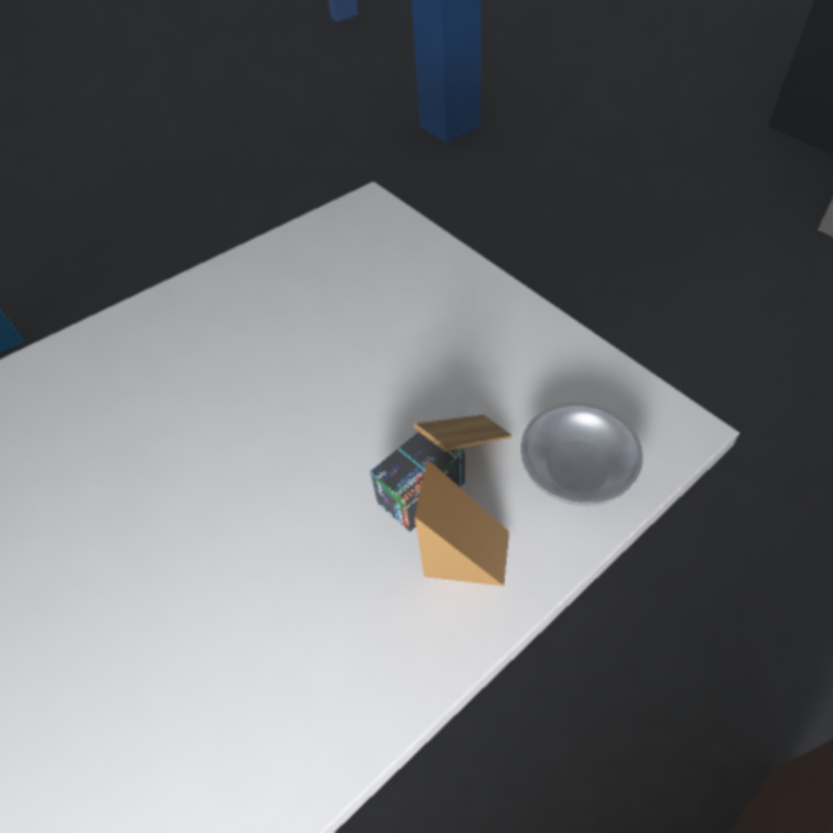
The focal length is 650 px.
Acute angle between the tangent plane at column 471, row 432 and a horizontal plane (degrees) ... 39
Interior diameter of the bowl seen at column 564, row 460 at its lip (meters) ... 0.12
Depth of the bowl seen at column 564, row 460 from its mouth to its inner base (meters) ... 0.03
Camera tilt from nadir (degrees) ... 38
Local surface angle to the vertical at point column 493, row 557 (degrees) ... 34
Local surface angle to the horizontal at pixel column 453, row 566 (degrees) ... 90
